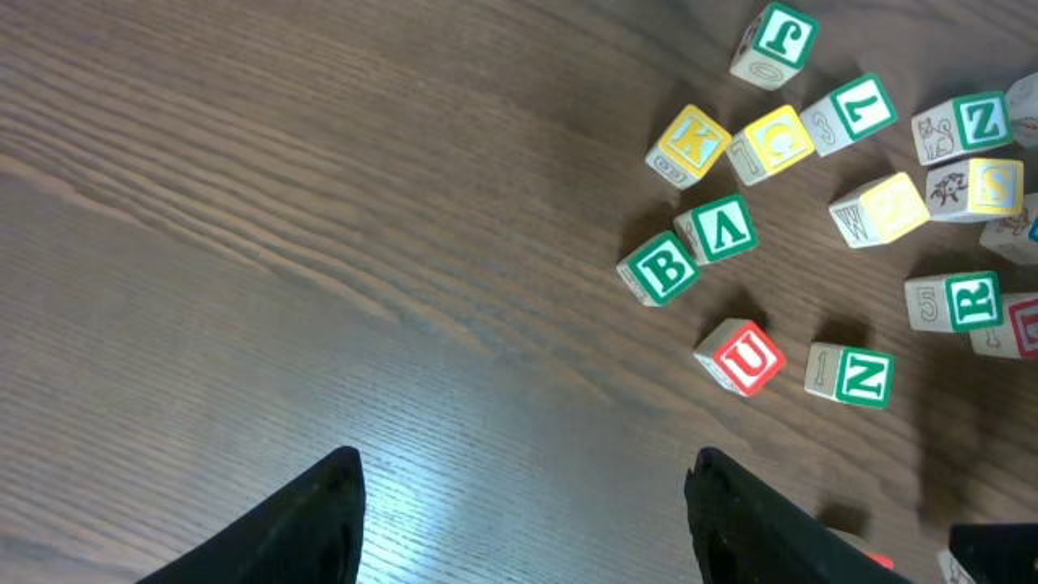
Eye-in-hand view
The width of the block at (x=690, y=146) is 3.9 cm.
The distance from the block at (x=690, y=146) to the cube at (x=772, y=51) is 7.0 cm.
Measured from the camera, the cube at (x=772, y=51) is 28.2 cm away.
